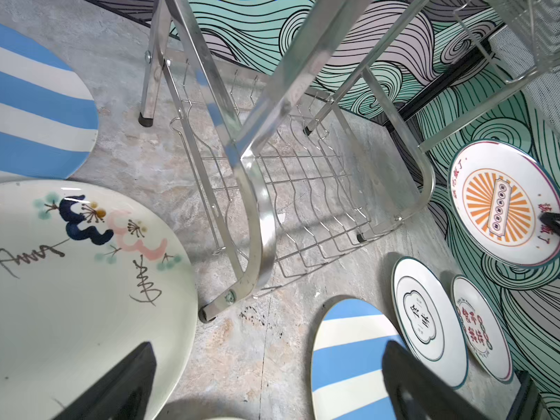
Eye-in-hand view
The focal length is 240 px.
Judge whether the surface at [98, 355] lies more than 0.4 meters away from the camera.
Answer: no
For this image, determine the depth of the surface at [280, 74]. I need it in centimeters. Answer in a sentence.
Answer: From the viewpoint of this photo, the surface at [280, 74] is 10 centimeters away.
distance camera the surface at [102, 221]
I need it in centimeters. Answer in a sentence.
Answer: The camera sees the surface at [102, 221] at a depth of 20 centimeters.
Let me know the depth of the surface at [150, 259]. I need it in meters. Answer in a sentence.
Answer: In camera coordinates, the surface at [150, 259] has a depth of 0.21 meters.
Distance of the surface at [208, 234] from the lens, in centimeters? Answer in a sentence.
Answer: Seen from the camera, the surface at [208, 234] lies at a depth of 27 centimeters.
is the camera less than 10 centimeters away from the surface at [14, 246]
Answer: no
